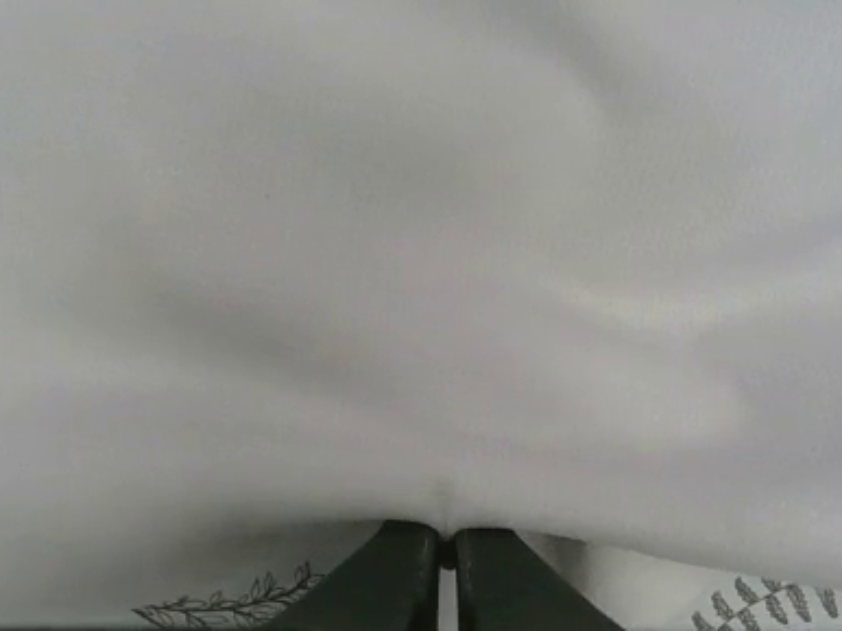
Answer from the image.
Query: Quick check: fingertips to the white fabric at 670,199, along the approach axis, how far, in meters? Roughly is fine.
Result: approximately 0.03 meters
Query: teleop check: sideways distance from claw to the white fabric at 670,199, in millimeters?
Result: right 35 millimeters
